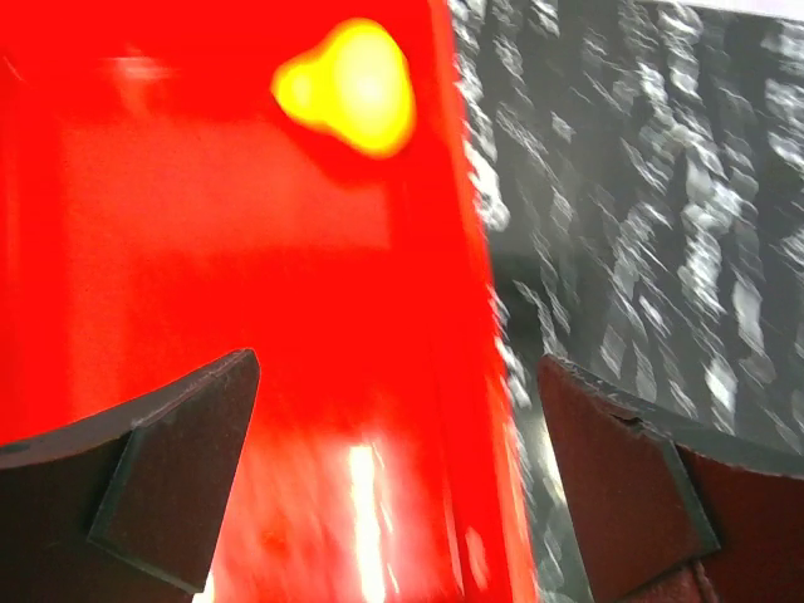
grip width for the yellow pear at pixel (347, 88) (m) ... 0.075
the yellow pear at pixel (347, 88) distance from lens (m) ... 0.301
